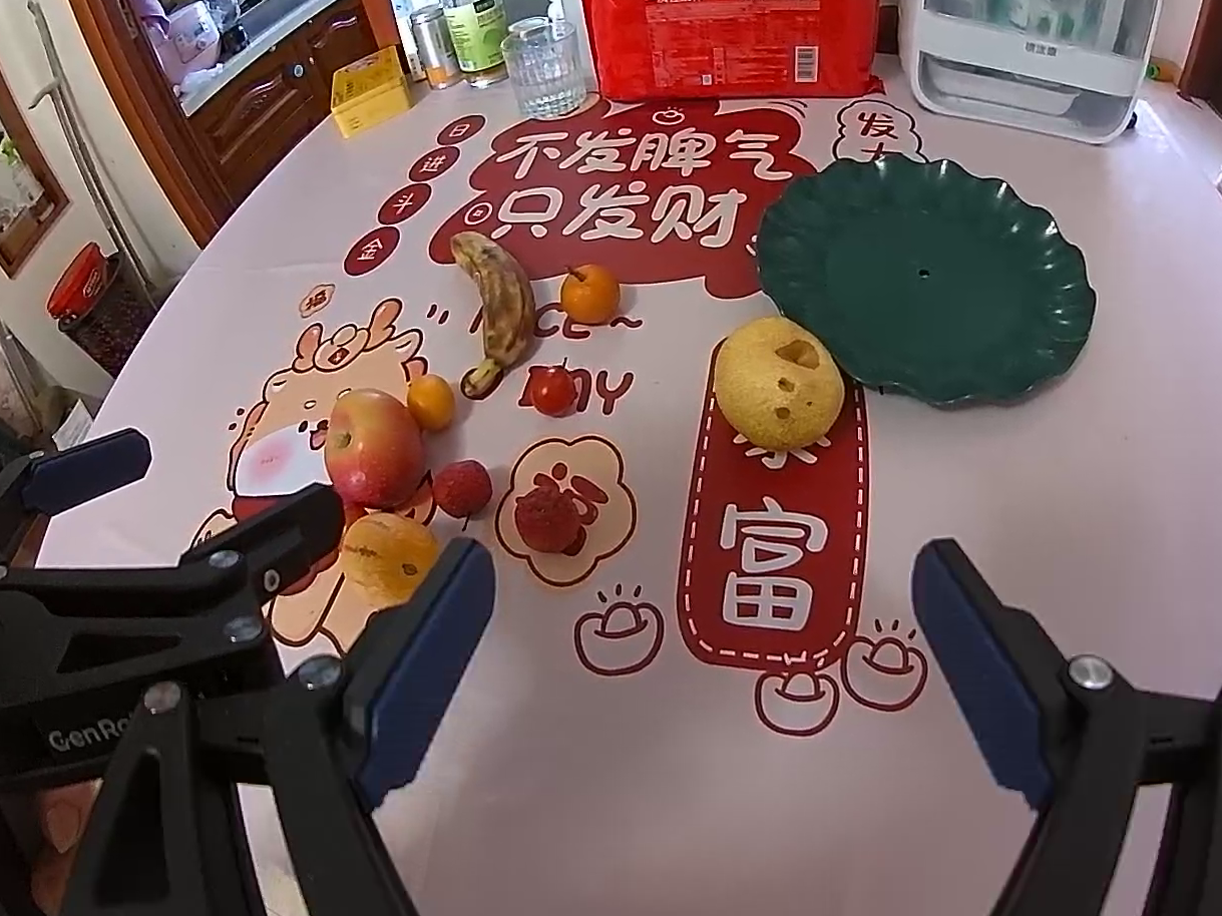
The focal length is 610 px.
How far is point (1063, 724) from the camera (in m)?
0.066
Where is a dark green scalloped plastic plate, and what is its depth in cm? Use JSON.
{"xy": [948, 292], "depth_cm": 39.1}
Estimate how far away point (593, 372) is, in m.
0.383
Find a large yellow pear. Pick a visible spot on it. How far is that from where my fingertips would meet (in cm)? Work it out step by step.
Where the fingertips would meet: at (708, 546), depth: about 12.9 cm
Large yellow pear: at (776, 382), depth: about 29.8 cm
Ahead = object depth - fingertip depth = 29.8 - 12.9 = 16.9 cm
Right of the fingertips: about 3.5 cm
Down from the fingertips: about -3.4 cm
Straight-line distance = sqrt(ahead^2 + right^2 + down^2) = sqrt(16.9^2 + 3.5^2 + (-3.4)^2) = 17.6 cm
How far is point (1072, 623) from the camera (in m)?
0.260
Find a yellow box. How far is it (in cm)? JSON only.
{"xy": [369, 88], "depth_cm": 62.7}
